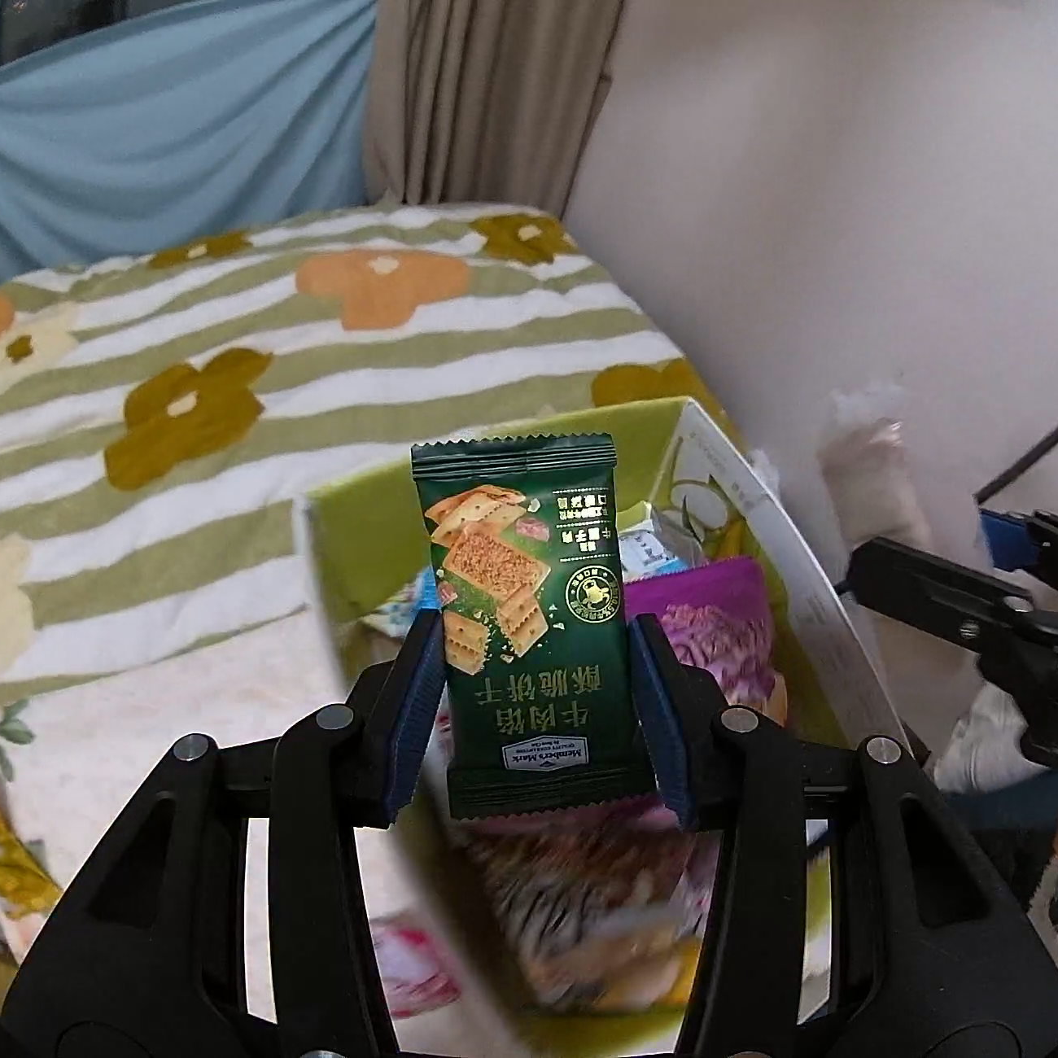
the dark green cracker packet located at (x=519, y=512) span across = 38 mm
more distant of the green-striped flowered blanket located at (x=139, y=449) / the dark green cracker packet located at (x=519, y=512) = the green-striped flowered blanket
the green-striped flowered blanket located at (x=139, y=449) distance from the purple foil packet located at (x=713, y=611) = 698 mm
